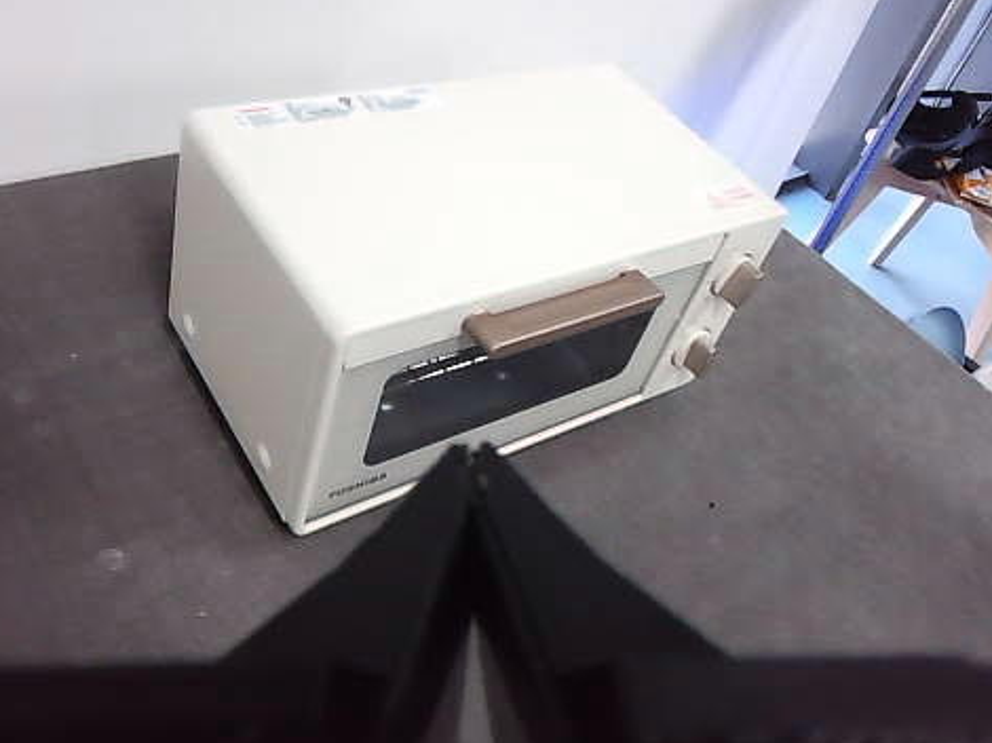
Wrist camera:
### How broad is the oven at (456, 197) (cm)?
Close to 26.9 cm.

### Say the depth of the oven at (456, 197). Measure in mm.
Close to 573 mm.

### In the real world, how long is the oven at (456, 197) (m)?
Best guess, 0.395 m.

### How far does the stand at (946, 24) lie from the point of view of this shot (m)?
Approximately 1.197 m.

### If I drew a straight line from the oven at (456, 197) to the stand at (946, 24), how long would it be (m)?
They're about 0.907 m apart.

